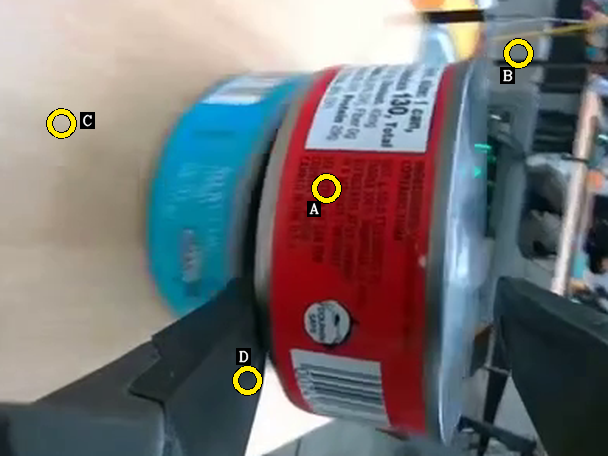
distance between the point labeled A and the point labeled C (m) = 0.050
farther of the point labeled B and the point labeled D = point labeled B
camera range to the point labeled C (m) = 0.092
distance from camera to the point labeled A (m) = 0.101
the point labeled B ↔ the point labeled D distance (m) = 3.374
